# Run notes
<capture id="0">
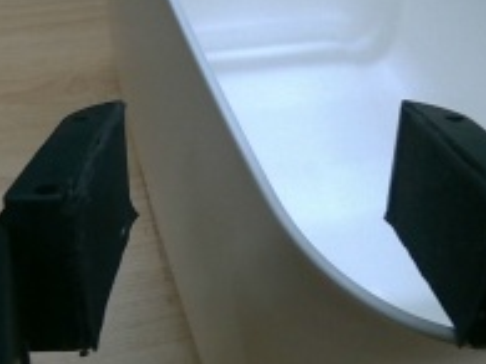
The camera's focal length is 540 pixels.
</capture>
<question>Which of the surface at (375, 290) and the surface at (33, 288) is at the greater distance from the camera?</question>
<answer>The surface at (375, 290)</answer>
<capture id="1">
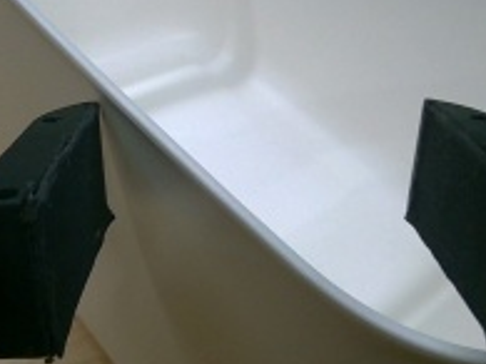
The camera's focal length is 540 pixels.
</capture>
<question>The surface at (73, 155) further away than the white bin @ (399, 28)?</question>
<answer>No</answer>
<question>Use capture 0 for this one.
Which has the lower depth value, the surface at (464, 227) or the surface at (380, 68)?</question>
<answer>The surface at (464, 227)</answer>
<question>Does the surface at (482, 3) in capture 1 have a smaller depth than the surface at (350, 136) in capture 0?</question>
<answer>Yes</answer>
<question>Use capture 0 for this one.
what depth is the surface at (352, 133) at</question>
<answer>About 29.5 centimetres</answer>
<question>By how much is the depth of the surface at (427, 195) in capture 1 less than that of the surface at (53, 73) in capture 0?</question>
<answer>19.4 centimetres</answer>
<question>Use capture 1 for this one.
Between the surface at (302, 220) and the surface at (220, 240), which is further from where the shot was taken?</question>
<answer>The surface at (302, 220)</answer>
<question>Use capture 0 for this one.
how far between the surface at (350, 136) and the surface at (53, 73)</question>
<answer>About 16.8 centimetres</answer>
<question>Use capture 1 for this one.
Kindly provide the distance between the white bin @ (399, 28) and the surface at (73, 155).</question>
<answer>About 22.1 centimetres</answer>
